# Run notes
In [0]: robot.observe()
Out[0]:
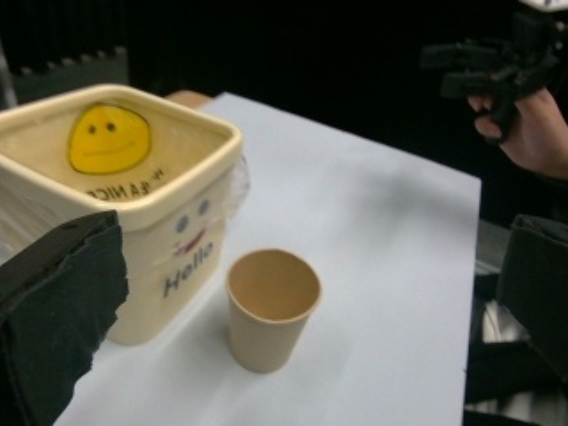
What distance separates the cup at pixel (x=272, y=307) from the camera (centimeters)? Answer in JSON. {"value_cm": 34.9}
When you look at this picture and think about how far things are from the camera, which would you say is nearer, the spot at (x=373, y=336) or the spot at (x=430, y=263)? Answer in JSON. {"value": "spot at (x=373, y=336)"}
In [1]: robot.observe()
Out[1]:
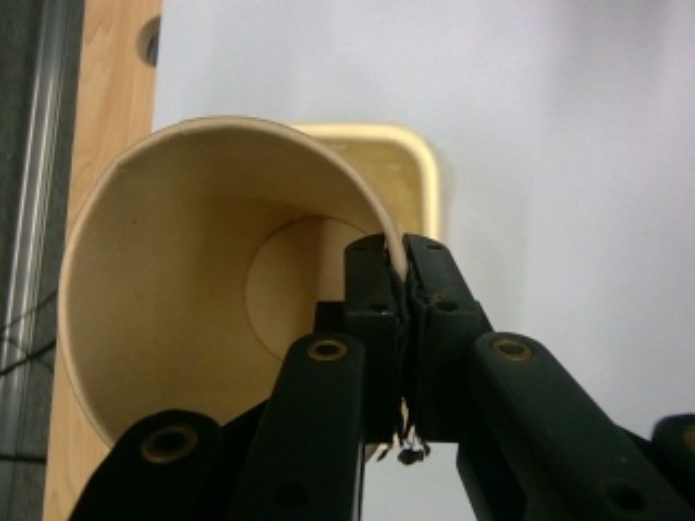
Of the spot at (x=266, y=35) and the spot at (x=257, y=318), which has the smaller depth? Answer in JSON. {"value": "spot at (x=257, y=318)"}
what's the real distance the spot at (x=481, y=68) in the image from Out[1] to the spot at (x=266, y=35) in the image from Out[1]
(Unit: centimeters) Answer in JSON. {"value_cm": 18.3}
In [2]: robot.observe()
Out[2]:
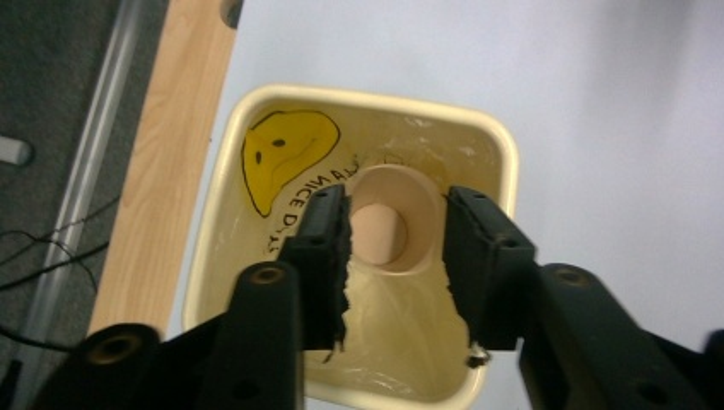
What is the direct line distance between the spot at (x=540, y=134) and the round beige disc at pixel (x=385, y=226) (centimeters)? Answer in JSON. {"value_cm": 16.0}
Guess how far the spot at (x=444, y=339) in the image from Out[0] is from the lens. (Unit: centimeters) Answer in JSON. {"value_cm": 37.5}
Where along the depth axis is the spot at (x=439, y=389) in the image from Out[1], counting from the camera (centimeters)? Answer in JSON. {"value_cm": 8.0}
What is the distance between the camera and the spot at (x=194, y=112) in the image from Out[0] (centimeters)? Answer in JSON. {"value_cm": 34.6}
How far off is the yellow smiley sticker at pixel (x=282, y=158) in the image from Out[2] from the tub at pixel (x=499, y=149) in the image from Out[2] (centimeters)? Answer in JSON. {"value_cm": 13.9}
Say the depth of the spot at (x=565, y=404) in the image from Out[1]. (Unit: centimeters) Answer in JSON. {"value_cm": 5.9}
